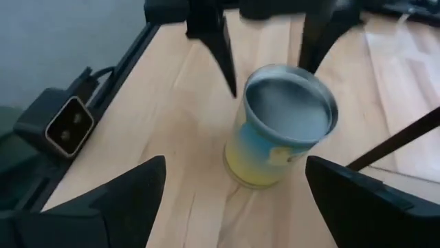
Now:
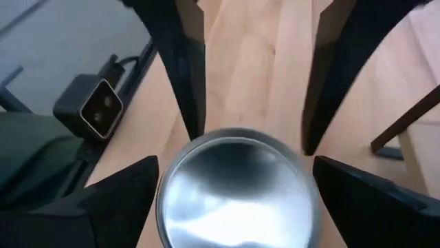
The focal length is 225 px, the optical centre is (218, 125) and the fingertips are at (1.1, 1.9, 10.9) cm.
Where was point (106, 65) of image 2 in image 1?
[78, 80]
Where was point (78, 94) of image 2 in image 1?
[44, 111]
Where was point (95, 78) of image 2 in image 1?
[65, 95]
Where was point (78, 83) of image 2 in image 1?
[46, 99]
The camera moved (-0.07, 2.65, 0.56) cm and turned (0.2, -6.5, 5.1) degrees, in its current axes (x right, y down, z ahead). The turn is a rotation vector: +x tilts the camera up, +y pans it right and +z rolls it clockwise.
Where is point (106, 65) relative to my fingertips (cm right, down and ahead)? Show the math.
Match in image 1: (78, 80)
Lens distortion: small
With the camera's turn undone = (78, 80) rotated by (-0.2, 6.5, -5.1) degrees = (108, 94)
Shift in y = 94 - 65 = 29 px
Pixels from centre = 94 - 125 = -31 px
Depth = (focal length × move down - pixels from centre × move ahead) / shift = (225 × 2.65 - (-31) × 0.56) / 29 = (596.25 - (-17.36)) / 29 = 613.61 / 29 = 21.2 cm
Right of the camera = (x - centre x) × depth / focal length = (106 - 218) × 21.2 / 225 = -10.6 cm
Down from the camera = (y - centre y) × depth / focal length = (65 - 125) × 21.2 / 225 = -5.7 cm
Offset = (right, down, depth) - fingertips = (-10.6, -5.7, 21.2) - (1.1, 1.9, 10.9) = (-11.7, -7.6, 10.3) cm
Between the fingers? no
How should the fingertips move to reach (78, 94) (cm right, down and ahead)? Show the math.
Match in image 1: (44, 111)
Lens distortion: small
With the camera's turn undone = (44, 111) rotated by (-0.2, 6.5, -5.1) degrees = (81, 126)
Shift in y = 126 - 94 = 32 px
Pixels from centre = 126 - 125 = 1 px
Depth = (focal length × move down - pixels from centre × move ahead) / shift = (225 × 2.65 - 1 × 0.56) / 32 = (596.25 - 0.56) / 32 = 595.69 / 32 = 18.6 cm
Right of the camera = (x - centre x) × depth / focal length = (78 - 218) × 18.6 / 225 = -11.6 cm
Down from the camera = (y - centre y) × depth / focal length = (94 - 125) × 18.6 / 225 = -2.6 cm
Offset = (right, down, depth) - fingertips = (-11.6, -2.6, 18.6) - (1.1, 1.9, 10.9) = (-12.7, -4.5, 7.7) cm
Between the fingers? no
